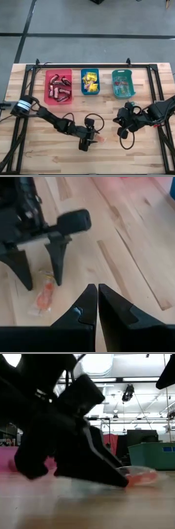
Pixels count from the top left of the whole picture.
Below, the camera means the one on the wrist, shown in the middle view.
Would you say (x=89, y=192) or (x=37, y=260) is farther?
(x=89, y=192)

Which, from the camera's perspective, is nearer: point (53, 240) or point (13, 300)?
point (53, 240)

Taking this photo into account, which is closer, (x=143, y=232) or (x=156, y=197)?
(x=143, y=232)

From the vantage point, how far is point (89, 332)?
0.034 m

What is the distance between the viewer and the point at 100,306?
0.306 ft

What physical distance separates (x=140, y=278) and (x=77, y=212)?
0.147m

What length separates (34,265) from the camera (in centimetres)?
30.5

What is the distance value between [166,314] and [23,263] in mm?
239

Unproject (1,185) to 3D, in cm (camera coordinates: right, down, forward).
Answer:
(-10.5, -9.7, 20.0)

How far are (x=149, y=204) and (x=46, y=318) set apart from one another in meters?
0.288

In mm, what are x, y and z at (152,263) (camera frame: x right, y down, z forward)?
(110, -2, 283)

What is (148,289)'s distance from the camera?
0.871 feet

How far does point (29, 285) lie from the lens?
272mm

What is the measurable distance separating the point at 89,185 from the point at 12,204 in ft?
0.771

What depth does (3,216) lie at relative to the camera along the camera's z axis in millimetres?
180

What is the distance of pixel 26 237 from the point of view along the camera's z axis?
239 mm

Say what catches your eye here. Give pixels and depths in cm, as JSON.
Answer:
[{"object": "candy", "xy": [44, 297], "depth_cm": 27.8}]

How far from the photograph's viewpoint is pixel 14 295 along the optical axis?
0.285 m
